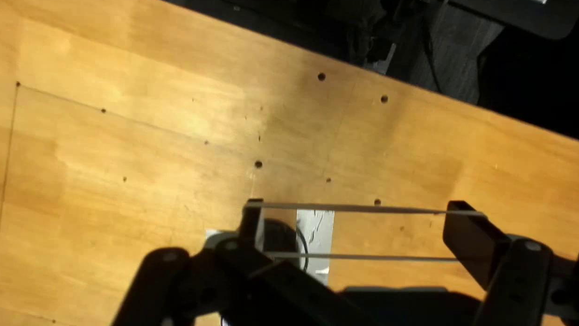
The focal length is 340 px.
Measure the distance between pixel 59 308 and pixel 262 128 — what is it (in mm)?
371

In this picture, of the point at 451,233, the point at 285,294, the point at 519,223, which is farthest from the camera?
the point at 519,223

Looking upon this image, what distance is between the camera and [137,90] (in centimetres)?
41.1

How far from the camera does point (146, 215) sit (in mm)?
442

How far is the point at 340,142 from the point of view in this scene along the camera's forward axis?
424mm

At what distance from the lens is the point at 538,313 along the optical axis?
0.080 meters

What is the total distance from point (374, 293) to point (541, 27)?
0.484m

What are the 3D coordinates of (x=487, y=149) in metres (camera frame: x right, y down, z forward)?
(0.249, -0.017, 0.430)

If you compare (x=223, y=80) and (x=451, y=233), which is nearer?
(x=451, y=233)

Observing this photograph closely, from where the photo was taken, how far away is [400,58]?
118.5 cm

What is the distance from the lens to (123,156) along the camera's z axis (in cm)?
42.7

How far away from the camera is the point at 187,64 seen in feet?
1.330

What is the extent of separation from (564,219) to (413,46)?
0.871 m

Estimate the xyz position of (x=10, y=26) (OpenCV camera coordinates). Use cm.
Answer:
(-32.4, -15.8, 39.8)

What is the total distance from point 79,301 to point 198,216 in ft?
0.676

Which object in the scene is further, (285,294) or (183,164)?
(183,164)

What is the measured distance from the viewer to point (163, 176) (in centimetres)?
43.2
